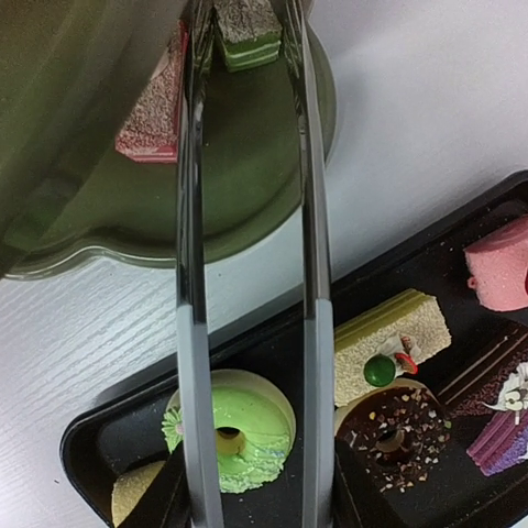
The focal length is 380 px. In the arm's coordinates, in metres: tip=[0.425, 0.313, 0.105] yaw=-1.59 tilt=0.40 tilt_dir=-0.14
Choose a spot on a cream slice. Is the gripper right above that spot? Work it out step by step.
Cream slice: at (394, 336)
Where the gripper would land: (252, 350)
Gap right in the image ≈ 0.064 m
Gap up in the image ≈ 0.013 m
Image right, in the arm's axes = (cos(yaw), sin(yaw)) = (cos(-1.59), sin(-1.59)) = (-0.019, -1.000)
Image up, in the arm's axes = (-sin(yaw), cos(yaw)) = (1.000, -0.019)
Move = gap right × image right + gap up × image up = 0.064 × (-0.019, -1.000) + 0.013 × (1.000, -0.019) = (0.012, -0.064) m
Goal = tip + move = (0.425, 0.313) + (0.012, -0.064) = (0.437, 0.249) m
Distance to move = √(0.012² + (-0.064)²) = 0.065 m
Lined up (within 0.02 m)? 0.065 ≥ 0.02, so no
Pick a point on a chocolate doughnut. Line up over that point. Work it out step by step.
Chocolate doughnut: at (394, 435)
Where the gripper would land: (252, 350)
Gap right in the image ≈ 0.075 m
Gap up in the image ≈ -0.048 m
Image right, in the arm's axes = (cos(yaw), sin(yaw)) = (cos(-1.59), sin(-1.59)) = (-0.019, -1.000)
Image up, in the arm's axes = (-sin(yaw), cos(yaw)) = (1.000, -0.019)
Move = gap right × image right + gap up × image up = 0.075 × (-0.019, -1.000) + (-0.048) × (1.000, -0.019) = (-0.049, -0.074) m
Goal = tip + move = (0.425, 0.313) + (-0.049, -0.074) = (0.376, 0.239) m
Distance to move = √((-0.049)² + (-0.074)²) = 0.089 m
Already lined up (within 0.02 m)? 0.089 ≥ 0.02, so no
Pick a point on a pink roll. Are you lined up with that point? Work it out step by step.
Pink roll: at (515, 276)
Where the gripper would land: (252, 350)
Gap right in the image ≈ 0.127 m
Gap up in the image ≈ 0.039 m
Image right, in the arm's axes = (cos(yaw), sin(yaw)) = (cos(-1.59), sin(-1.59)) = (-0.019, -1.000)
Image up, in the arm's axes = (-sin(yaw), cos(yaw)) = (1.000, -0.019)
Move = gap right × image right + gap up × image up = 0.127 × (-0.019, -1.000) + 0.039 × (1.000, -0.019) = (0.037, -0.128) m
Goal = tip + move = (0.425, 0.313) + (0.037, -0.128) = (0.462, 0.185) m
Distance to move = √(0.037² + (-0.128)²) = 0.133 m
Lined up (within 0.02 m)? 0.133 ≥ 0.02, so no
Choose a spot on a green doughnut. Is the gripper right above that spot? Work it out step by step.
Green doughnut: at (234, 422)
Where the gripper would land: (252, 350)
Gap right in the image ≈ -0.010 m
Gap up in the image ≈ -0.028 m
Image right, in the arm's axes = (cos(yaw), sin(yaw)) = (cos(-1.59), sin(-1.59)) = (-0.019, -1.000)
Image up, in the arm's axes = (-sin(yaw), cos(yaw)) = (1.000, -0.019)
Move = gap right × image right + gap up × image up = -0.010 × (-0.019, -1.000) + (-0.028) × (1.000, -0.019) = (-0.028, 0.011) m
Goal = tip + move = (0.425, 0.313) + (-0.028, 0.011) = (0.397, 0.324) m
Distance to move = √((-0.028)² + 0.011²) = 0.030 m
Lined up (within 0.02 m)? 0.030 ≥ 0.02, so no
